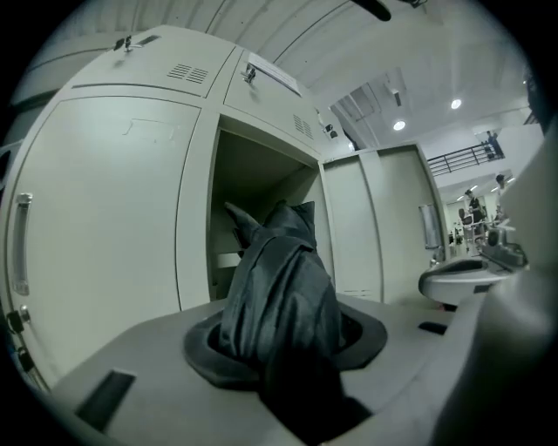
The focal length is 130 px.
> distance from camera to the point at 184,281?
10.5 cm
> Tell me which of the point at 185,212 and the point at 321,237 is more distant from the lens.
the point at 321,237
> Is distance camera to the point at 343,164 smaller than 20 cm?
no
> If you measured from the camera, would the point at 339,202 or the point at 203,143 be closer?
the point at 203,143
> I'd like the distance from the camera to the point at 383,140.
404.7 cm
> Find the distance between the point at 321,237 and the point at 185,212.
28.1 cm
